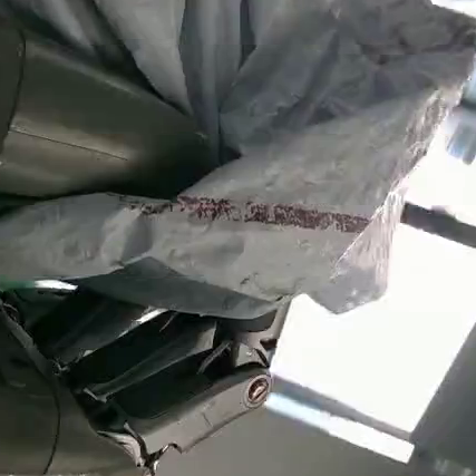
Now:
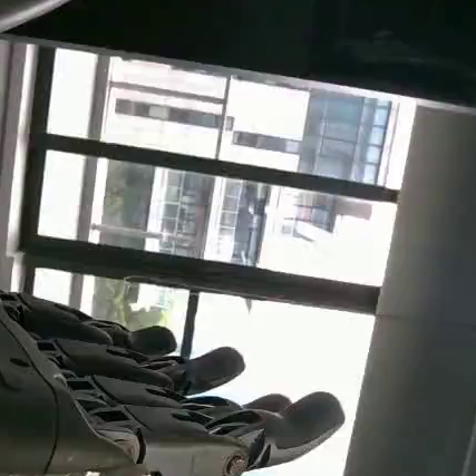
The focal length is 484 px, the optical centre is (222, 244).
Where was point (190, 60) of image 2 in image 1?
out of view
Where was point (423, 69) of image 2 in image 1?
out of view
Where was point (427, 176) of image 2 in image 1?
out of view
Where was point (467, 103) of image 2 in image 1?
out of view
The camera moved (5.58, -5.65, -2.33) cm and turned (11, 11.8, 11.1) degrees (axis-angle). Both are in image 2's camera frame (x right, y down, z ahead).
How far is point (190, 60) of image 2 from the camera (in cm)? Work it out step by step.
In image 1: out of view, so can't triangulate
Depth by eye ≈ 37.4 cm
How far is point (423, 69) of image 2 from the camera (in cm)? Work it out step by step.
In image 1: out of view, so can't triangulate
Depth by eye ≈ 35.7 cm
